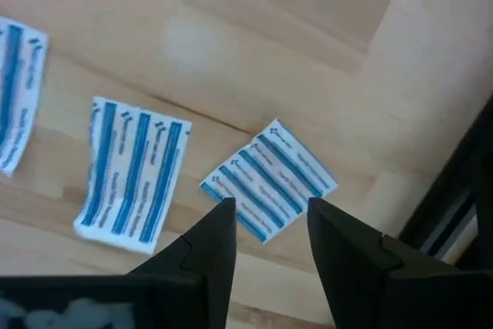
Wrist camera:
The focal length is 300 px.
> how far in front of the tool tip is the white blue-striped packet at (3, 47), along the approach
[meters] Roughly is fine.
0.07 m.
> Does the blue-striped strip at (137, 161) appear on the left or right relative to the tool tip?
Left.
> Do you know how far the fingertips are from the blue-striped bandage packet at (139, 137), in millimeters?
106 mm.
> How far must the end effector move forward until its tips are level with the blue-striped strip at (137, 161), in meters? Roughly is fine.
0.07 m.
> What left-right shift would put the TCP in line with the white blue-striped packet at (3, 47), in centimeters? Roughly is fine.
Left by 14 cm.
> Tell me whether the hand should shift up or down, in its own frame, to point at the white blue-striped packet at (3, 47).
Up.
